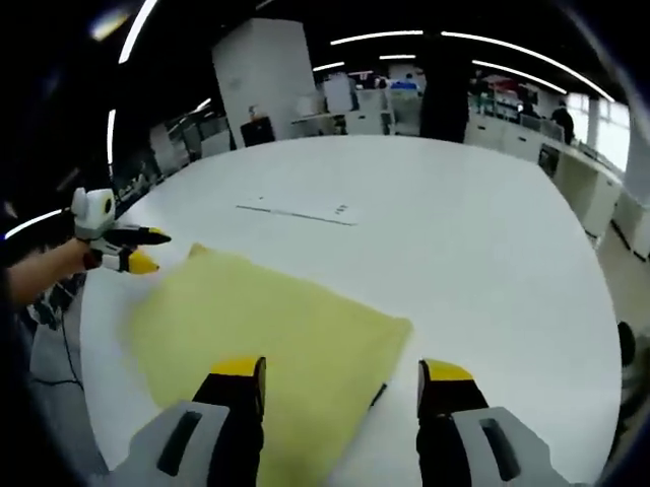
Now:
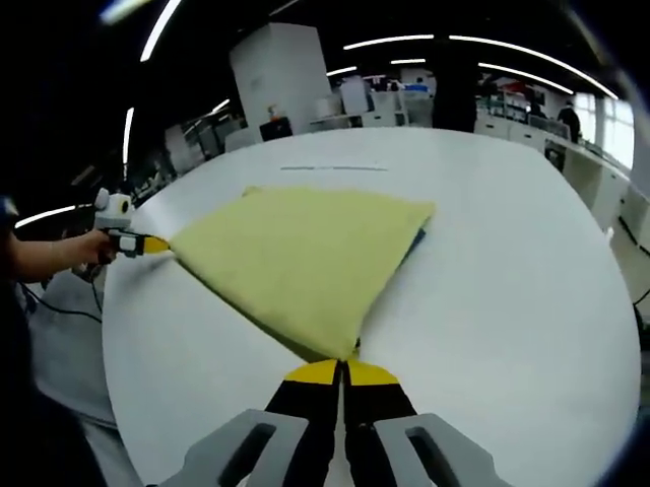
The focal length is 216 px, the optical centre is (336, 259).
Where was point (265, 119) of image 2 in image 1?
[246, 119]
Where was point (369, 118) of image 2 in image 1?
[352, 117]
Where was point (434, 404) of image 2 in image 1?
out of view
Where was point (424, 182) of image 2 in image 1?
[403, 253]
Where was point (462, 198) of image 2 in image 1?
[453, 291]
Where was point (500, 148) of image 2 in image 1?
[501, 170]
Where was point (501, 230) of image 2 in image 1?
[494, 360]
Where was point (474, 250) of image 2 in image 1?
hidden
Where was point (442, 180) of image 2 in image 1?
[429, 247]
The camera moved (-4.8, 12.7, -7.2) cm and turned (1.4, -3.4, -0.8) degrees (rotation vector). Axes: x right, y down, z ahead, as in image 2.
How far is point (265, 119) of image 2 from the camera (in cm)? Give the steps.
In image 1: (246, 119)
Lens distortion: too large to triangulate
Estimated depth ≈ 244.2 cm
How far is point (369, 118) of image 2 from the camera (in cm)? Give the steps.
In image 1: (352, 117)
Lens distortion: too large to triangulate
Estimated depth ≈ 194.8 cm
